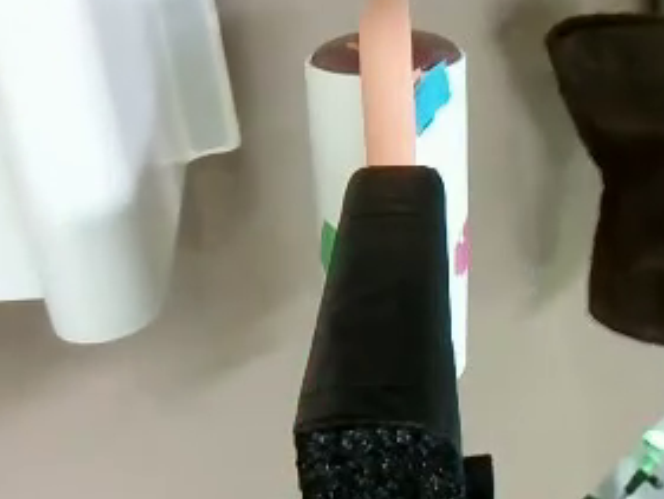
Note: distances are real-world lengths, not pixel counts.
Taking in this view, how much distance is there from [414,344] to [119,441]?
207 mm

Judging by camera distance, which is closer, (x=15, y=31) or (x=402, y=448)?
(x=402, y=448)

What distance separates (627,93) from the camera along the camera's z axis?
0.34 metres

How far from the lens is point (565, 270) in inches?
17.80

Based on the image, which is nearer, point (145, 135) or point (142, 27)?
point (145, 135)

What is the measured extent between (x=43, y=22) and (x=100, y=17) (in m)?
0.02

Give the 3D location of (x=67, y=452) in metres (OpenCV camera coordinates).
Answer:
(-0.090, 0.069, 0.278)

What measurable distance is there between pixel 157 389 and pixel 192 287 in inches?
1.52

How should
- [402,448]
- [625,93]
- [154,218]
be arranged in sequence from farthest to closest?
[625,93] → [154,218] → [402,448]

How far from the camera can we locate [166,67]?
245mm

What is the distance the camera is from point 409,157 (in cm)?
16.9

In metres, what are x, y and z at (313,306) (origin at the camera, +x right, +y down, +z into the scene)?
(-0.007, 0.022, 0.336)

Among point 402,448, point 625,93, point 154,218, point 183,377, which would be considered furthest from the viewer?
point 625,93

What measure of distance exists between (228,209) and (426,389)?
204 mm

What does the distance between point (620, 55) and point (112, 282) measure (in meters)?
0.24

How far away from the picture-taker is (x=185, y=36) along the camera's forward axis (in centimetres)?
25.2

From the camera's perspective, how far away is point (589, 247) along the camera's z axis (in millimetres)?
463

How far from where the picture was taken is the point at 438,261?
131 millimetres

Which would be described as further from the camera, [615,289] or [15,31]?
[615,289]

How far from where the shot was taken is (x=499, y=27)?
1.208 ft

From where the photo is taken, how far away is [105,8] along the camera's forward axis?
168 mm

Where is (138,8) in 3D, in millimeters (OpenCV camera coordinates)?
(-50, -62, 211)

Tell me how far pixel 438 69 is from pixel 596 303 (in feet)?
0.80
